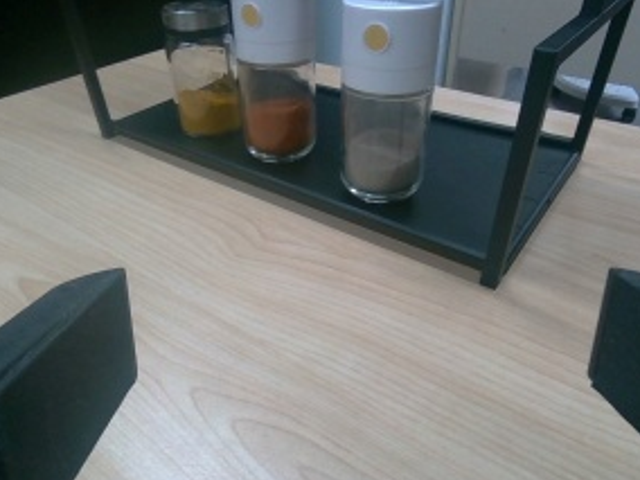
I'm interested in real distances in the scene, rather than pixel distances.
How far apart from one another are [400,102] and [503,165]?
0.479 ft

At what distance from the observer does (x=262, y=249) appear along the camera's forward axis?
35.6 cm

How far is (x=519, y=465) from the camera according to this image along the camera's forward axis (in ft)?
0.71

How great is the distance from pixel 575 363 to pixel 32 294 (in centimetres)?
32.8

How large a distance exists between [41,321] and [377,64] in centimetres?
27.9

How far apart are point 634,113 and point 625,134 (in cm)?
189.3

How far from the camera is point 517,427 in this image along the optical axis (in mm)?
233

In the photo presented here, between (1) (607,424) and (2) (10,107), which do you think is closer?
(1) (607,424)

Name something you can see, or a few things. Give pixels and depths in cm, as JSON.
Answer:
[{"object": "white cap", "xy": [393, 50], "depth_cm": 30.3}, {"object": "metal lid", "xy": [197, 16], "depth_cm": 42.1}]

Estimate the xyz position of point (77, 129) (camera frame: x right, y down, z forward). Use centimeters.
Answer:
(-26.4, -12.0, 53.4)

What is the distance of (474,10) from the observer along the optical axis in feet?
5.12

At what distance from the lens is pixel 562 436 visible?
22.7cm

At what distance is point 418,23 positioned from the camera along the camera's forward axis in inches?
11.65

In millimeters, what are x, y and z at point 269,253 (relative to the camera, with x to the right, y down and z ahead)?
(-36, 10, 352)

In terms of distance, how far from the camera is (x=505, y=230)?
0.926 ft

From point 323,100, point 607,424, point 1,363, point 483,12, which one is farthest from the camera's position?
point 483,12

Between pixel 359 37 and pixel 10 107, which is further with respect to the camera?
pixel 10 107

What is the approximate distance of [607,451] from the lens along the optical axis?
0.22 m
